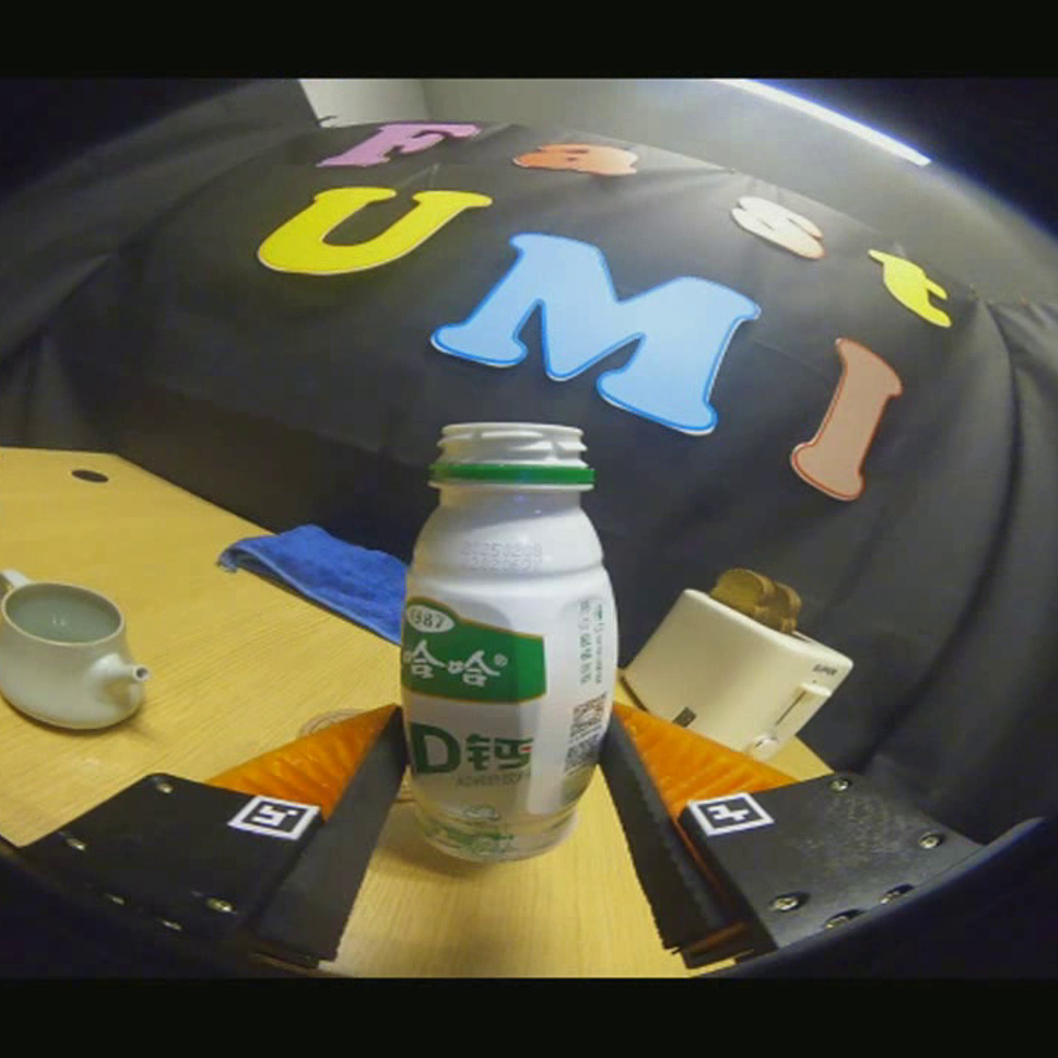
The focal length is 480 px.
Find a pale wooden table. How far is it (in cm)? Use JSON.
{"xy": [202, 661], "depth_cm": 22.7}
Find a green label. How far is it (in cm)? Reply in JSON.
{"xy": [507, 661], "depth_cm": 10.4}
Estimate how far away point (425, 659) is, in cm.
11.1
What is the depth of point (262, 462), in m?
0.574
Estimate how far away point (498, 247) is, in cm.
48.2
